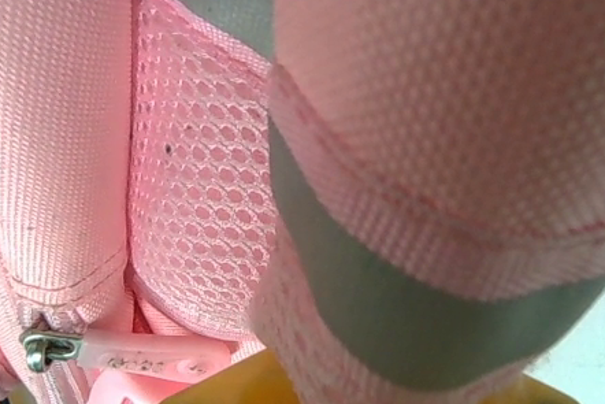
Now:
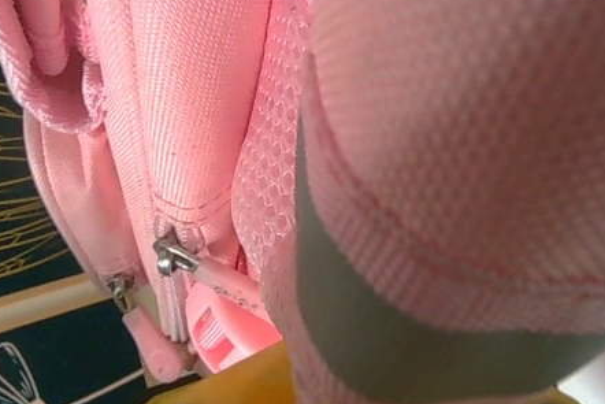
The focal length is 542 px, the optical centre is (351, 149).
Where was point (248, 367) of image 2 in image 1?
on the gripper
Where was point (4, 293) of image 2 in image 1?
out of view
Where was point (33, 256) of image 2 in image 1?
out of view
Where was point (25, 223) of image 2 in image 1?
out of view
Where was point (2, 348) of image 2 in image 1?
out of view
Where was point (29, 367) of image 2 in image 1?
out of view
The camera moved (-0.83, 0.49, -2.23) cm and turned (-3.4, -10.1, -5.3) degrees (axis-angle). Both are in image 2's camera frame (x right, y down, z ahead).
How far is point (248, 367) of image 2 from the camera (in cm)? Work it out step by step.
Same point in image 1: it moves with the camera, so can't triangulate
Depth ~ 7.2 cm
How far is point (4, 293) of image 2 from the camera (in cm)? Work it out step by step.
Same point in image 1: out of view, so can't triangulate
Depth ~ 68.0 cm
